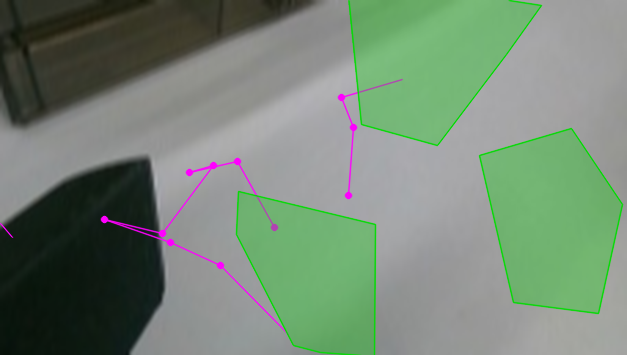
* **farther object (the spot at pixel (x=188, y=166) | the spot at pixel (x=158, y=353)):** the spot at pixel (x=188, y=166)
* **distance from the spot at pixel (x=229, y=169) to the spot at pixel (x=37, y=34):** 74 millimetres
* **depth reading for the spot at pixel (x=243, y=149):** 228 millimetres
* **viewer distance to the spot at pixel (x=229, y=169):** 223 millimetres
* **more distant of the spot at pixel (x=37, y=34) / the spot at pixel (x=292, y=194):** the spot at pixel (x=292, y=194)
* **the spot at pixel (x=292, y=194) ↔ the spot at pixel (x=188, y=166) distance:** 38 millimetres
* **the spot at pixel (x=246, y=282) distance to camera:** 200 millimetres
